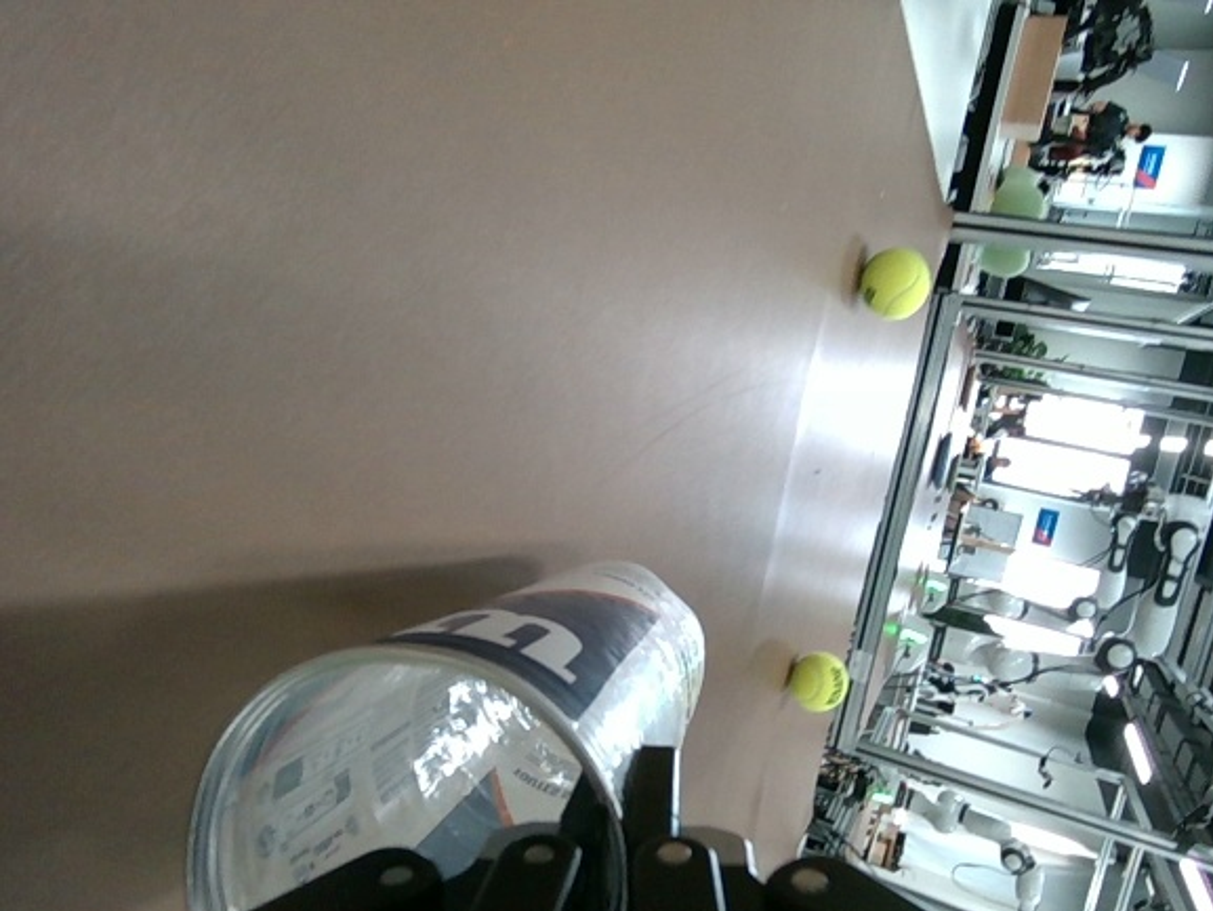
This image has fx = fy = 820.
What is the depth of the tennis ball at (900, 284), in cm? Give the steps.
Actual size ≈ 7.0 cm
Edges: (860, 284), (932, 284)
Apparent size = 932 - 860 = 72 px
Depth = focal length · actual size / apparent size = 820 · 7.0 / 72 = 79.7 cm
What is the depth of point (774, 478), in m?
0.660
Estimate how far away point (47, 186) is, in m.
0.137
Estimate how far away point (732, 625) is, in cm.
64.7
